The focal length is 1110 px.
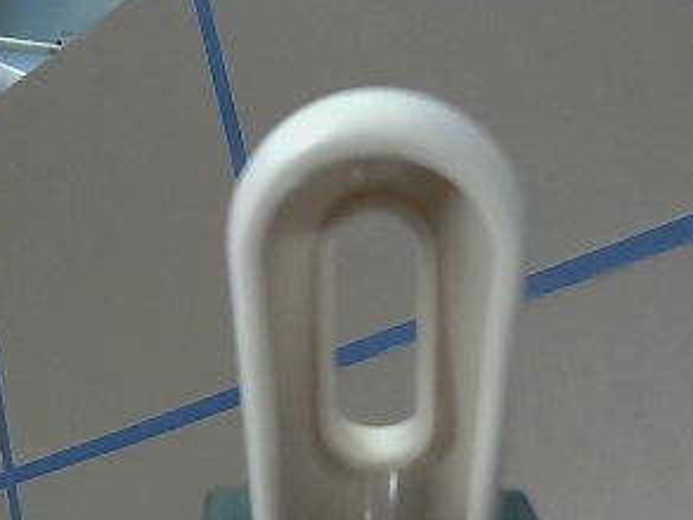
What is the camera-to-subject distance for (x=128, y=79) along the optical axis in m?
0.62

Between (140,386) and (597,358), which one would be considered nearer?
(597,358)

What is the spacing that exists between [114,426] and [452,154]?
0.53 m

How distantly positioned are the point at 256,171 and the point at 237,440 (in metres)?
0.45

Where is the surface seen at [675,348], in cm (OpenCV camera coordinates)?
(12.3, 3.3, 42.0)

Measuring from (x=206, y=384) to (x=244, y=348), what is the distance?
45.7 centimetres

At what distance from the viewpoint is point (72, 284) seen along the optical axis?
2.118 ft

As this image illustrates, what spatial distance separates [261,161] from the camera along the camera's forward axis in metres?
0.12

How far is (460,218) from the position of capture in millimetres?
117

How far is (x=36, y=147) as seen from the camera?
676 millimetres

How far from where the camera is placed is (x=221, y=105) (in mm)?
578

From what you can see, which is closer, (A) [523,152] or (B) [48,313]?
(A) [523,152]

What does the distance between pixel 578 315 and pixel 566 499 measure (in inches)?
2.89

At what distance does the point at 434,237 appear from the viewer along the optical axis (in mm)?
122

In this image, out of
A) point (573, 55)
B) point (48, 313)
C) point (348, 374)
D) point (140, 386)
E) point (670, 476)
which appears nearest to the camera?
point (670, 476)

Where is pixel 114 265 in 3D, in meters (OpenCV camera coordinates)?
(-0.132, 0.003, 0.623)

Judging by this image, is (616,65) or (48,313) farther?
(48,313)

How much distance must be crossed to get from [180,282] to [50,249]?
0.385 feet

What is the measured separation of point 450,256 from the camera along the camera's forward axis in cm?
12.1

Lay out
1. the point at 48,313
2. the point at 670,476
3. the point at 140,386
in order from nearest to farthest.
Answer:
1. the point at 670,476
2. the point at 140,386
3. the point at 48,313

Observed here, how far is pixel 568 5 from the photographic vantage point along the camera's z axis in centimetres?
45.6

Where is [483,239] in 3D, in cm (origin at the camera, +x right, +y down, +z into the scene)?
(1.4, -0.2, 11.6)

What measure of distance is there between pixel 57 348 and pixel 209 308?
5.07 inches
